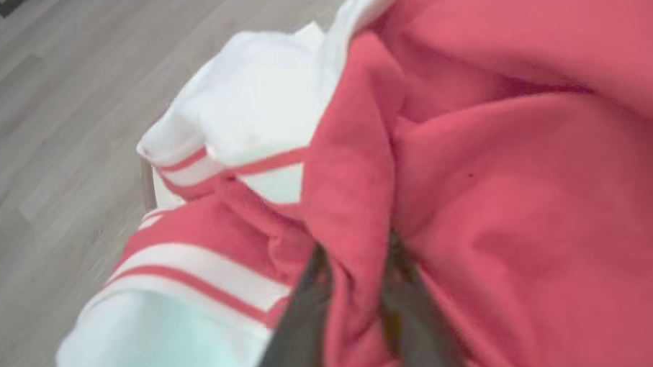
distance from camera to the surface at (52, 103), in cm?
105.2 centimetres

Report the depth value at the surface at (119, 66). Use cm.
105.3 centimetres

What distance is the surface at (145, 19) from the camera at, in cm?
117.0 centimetres

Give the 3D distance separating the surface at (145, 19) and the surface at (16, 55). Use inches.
21.4 inches

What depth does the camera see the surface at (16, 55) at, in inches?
51.6 inches

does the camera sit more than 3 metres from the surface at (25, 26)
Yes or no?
no

